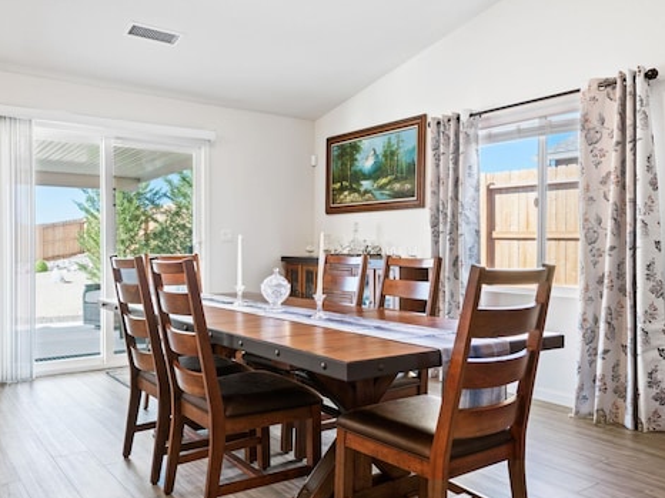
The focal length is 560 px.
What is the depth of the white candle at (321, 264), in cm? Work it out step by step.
Opposite edges: (323, 232), (319, 295)
Real size ~ 30.3 cm
Size in the image = sqrt((323 - 319)**2 + (295 - 232)**2) = 63 px
Depth = focal length * real size / size in the image = 560 * 30.3 / 63 = 269.3 cm
